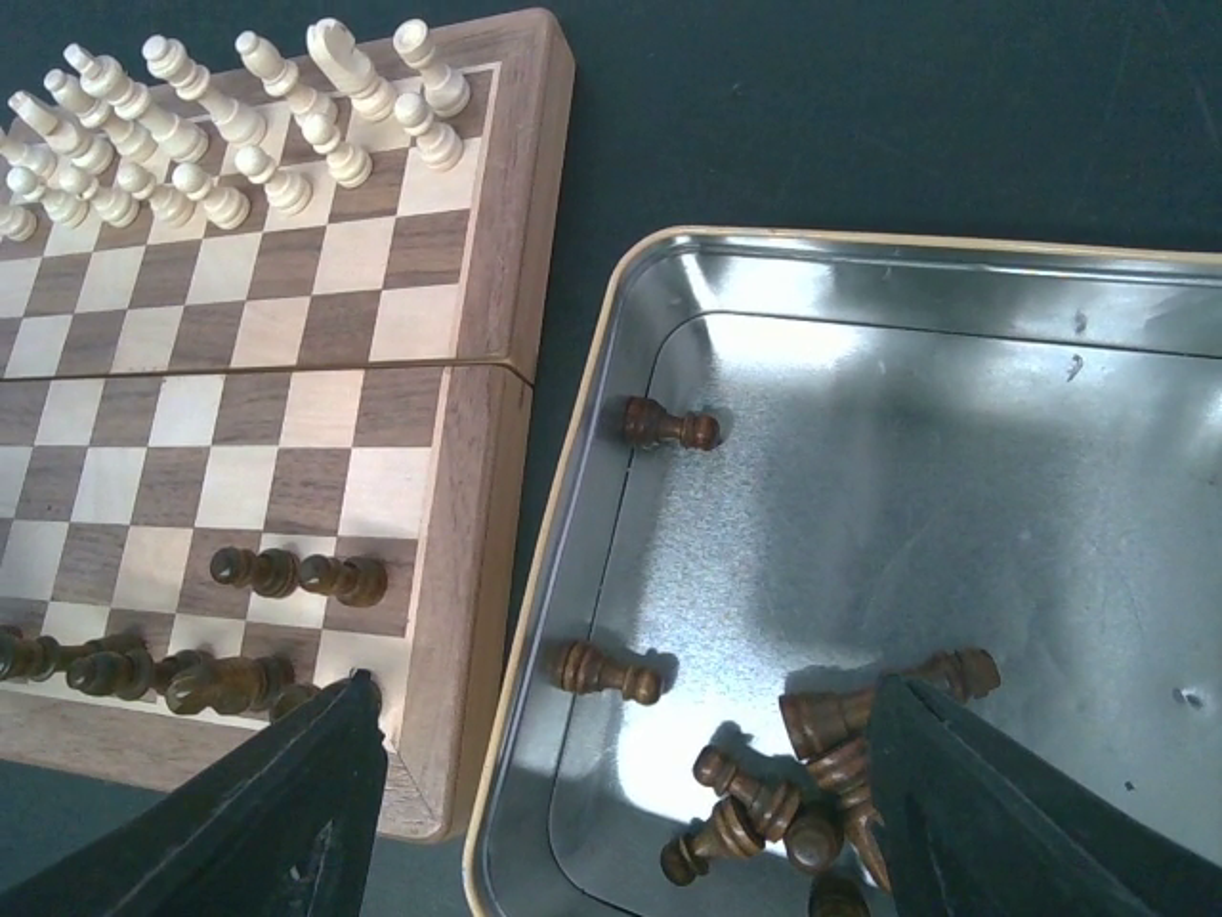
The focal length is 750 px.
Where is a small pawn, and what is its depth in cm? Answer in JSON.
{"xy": [440, 142], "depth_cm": 26.3}
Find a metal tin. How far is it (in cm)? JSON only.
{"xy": [969, 457], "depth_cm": 21.1}
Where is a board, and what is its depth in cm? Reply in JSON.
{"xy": [302, 383], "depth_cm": 26.3}
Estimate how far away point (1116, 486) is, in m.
0.20
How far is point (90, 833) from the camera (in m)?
0.27
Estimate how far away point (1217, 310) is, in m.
0.17
